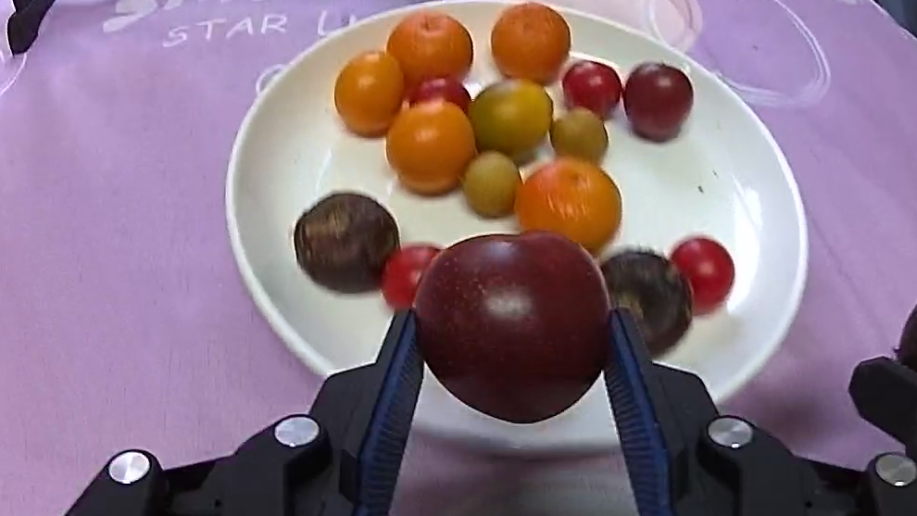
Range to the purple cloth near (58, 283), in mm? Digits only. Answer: 200
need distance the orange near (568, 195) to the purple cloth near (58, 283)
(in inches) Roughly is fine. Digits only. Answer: 9
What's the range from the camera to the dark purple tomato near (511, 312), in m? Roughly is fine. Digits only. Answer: 0.10
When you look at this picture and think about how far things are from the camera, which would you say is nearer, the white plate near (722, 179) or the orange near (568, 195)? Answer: orange
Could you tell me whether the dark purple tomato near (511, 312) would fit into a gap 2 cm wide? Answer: no
